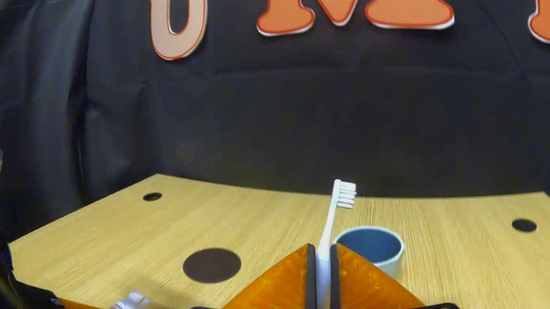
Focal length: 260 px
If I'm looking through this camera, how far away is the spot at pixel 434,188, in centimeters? 44.3 cm.
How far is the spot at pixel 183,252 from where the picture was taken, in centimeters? 37.8 cm.
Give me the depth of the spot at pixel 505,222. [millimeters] 297 mm.
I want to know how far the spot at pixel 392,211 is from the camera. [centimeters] 43.7 cm.
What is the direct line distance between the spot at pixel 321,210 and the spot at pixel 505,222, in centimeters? 36.4 cm.
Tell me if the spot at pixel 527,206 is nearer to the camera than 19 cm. No.
